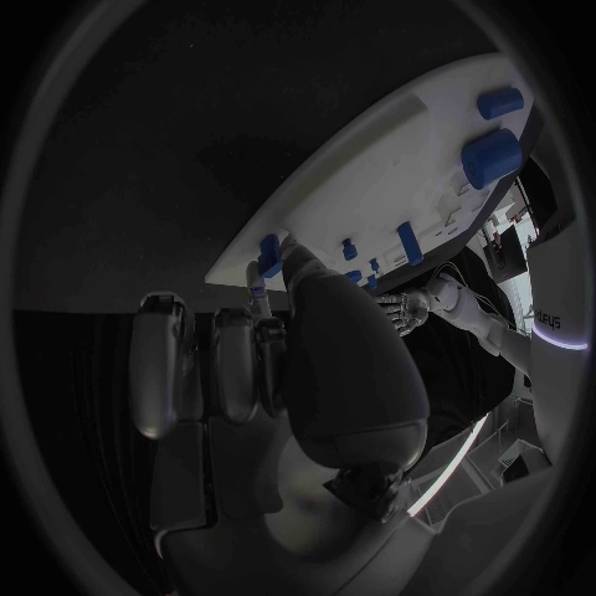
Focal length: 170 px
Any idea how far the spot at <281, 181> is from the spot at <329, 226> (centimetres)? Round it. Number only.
5
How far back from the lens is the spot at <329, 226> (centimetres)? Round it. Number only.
13
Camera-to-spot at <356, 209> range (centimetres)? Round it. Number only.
11
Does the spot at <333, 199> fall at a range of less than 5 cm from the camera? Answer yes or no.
no
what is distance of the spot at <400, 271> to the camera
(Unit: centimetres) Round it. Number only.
45
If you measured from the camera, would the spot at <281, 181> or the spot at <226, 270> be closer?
spot at <281, 181>
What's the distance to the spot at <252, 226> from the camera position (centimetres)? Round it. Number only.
12
